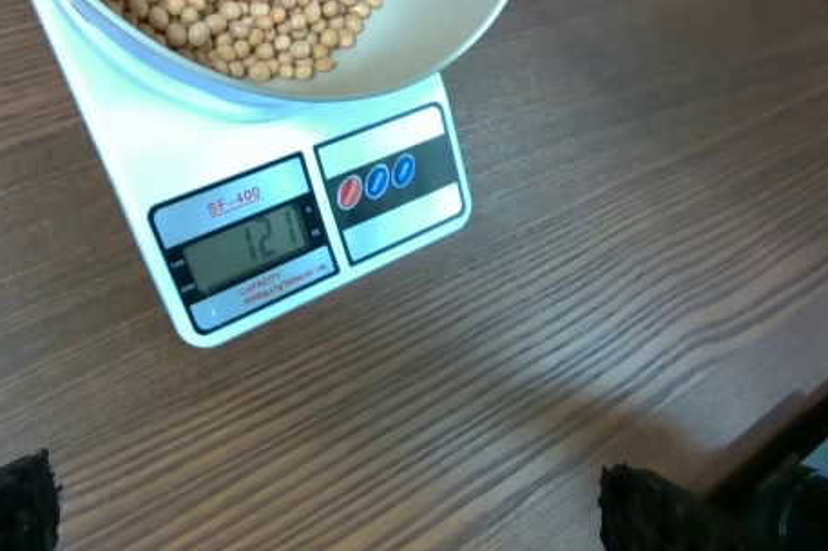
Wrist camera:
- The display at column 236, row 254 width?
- 2.1 cm
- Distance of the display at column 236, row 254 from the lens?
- 24.0 cm
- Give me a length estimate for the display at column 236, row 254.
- 5.0 cm
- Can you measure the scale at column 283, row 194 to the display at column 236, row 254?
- 3.1 cm
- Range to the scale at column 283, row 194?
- 24.4 cm
